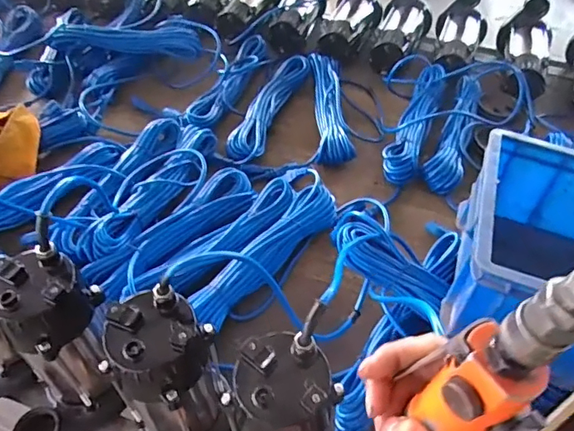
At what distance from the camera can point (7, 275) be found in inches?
18.99

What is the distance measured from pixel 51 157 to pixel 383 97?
73.3 cm

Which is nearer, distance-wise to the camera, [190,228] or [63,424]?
[63,424]

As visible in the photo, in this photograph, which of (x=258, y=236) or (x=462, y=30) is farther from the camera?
(x=462, y=30)

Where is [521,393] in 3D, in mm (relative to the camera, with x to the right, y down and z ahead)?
(100, 75, 204)

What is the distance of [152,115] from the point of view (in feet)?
3.523

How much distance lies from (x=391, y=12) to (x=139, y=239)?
0.913 m

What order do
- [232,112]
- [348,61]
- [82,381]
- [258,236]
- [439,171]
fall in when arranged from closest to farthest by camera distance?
[82,381], [258,236], [439,171], [232,112], [348,61]

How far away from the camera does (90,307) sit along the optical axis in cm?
53.3

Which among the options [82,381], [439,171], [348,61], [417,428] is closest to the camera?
[417,428]

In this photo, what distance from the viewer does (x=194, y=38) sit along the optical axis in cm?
117.0

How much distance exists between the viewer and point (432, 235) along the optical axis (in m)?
0.818

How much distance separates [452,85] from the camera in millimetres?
1089

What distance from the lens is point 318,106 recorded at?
105.3 cm

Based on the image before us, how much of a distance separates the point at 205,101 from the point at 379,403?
0.857 m

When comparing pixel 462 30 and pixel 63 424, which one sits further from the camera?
pixel 462 30

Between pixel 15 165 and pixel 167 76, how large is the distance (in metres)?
0.403

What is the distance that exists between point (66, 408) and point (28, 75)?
80.1cm

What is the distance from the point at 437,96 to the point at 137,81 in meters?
0.676

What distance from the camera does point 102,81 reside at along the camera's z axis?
1.075m

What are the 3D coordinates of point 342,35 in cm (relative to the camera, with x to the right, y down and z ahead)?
(13.2, -43.0, 114.8)

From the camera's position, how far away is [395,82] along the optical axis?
1.070 meters

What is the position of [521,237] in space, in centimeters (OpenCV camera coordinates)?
(36.7, 3.5, 75.4)
